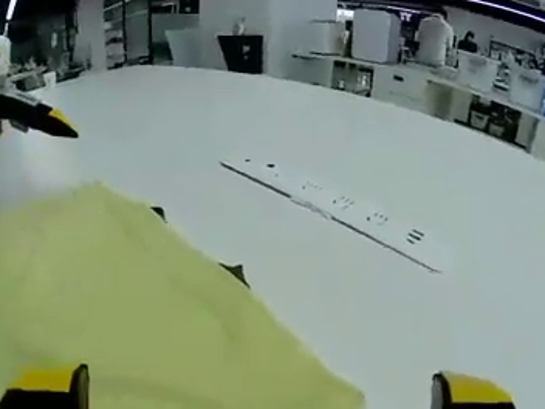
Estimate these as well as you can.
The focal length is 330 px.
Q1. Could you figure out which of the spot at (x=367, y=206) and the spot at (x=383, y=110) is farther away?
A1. the spot at (x=383, y=110)

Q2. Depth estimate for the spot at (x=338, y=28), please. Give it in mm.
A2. 2220 millimeters

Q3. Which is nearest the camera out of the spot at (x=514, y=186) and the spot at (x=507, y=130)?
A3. the spot at (x=514, y=186)

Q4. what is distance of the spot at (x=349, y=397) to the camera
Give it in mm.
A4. 153 millimeters

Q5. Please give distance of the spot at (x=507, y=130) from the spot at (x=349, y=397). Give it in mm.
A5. 4448 millimeters

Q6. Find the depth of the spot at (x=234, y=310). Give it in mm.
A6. 205 millimeters

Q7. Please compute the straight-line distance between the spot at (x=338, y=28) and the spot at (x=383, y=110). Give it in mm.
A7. 1847 millimeters

